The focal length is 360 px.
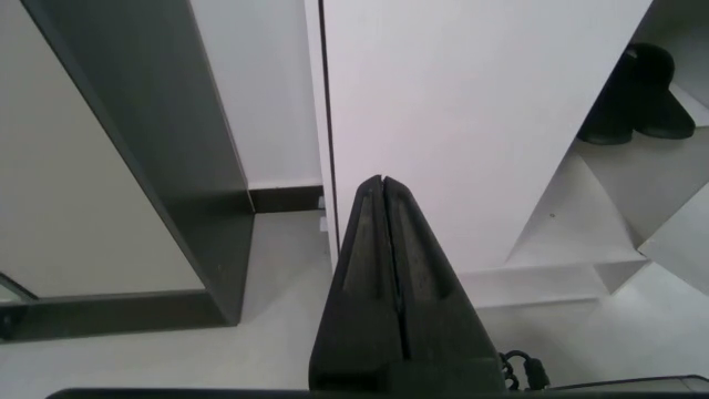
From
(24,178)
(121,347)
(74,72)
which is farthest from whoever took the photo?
(121,347)

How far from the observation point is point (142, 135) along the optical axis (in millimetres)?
379

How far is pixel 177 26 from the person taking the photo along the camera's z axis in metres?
0.474

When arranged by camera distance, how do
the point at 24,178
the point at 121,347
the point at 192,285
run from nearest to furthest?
1. the point at 24,178
2. the point at 192,285
3. the point at 121,347

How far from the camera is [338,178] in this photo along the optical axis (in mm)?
396

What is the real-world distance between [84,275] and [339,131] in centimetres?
42.9

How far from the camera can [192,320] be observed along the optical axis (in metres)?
0.659

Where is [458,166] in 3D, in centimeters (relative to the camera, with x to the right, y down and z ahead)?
(11.6, -4.2, 40.1)

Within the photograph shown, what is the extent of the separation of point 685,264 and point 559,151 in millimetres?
352

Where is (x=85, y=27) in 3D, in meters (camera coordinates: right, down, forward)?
(-0.221, -0.147, 0.300)

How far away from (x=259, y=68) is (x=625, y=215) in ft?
2.251

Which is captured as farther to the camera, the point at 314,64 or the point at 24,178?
the point at 24,178

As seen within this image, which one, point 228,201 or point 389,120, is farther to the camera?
point 228,201

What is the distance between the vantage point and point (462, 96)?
333 millimetres

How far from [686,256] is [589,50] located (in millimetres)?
436

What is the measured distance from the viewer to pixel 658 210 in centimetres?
56.9

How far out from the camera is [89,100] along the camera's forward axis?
306mm

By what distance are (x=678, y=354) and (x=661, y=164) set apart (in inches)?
13.91

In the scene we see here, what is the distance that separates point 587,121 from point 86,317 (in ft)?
2.810

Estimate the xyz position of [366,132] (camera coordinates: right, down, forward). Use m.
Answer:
(0.013, -0.070, 0.353)

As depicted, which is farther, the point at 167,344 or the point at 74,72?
the point at 167,344

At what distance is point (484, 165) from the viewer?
15.88 inches

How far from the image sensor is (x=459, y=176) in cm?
41.4
